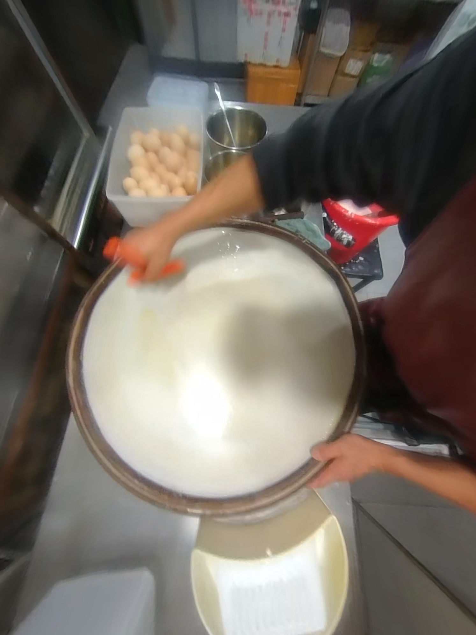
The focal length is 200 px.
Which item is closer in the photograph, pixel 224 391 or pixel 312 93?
pixel 224 391

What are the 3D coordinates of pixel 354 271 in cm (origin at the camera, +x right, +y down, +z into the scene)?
(58.9, -23.3, 101.1)

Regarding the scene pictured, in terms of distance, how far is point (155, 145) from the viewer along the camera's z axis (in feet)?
1.94

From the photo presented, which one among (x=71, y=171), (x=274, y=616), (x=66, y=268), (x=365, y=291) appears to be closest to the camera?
(x=274, y=616)

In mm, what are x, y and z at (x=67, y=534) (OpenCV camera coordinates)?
(-304, 386, 355)

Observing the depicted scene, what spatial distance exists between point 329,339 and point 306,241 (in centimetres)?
24.9

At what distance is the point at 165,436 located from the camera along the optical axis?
1.332 ft

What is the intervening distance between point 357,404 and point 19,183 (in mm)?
1097

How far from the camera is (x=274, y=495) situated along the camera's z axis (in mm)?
350

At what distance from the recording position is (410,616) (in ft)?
1.60

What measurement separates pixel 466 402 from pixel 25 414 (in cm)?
90.3

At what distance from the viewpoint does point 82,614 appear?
0.33m

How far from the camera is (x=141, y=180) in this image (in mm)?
547

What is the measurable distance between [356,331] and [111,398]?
55.2 centimetres

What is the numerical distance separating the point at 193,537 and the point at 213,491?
15.1 cm

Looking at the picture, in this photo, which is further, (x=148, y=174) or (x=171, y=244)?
(x=148, y=174)

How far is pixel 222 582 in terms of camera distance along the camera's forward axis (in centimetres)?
31.3

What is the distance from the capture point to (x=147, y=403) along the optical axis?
43.1cm

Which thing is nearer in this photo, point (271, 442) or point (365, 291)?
point (271, 442)

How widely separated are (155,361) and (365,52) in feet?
7.92

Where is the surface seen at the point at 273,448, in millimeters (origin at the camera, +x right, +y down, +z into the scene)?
(71, 260, 396)

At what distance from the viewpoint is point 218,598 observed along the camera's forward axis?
0.988 ft

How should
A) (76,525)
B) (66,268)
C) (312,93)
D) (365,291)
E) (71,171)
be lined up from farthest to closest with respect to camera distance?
(312,93) > (365,291) > (71,171) > (66,268) > (76,525)
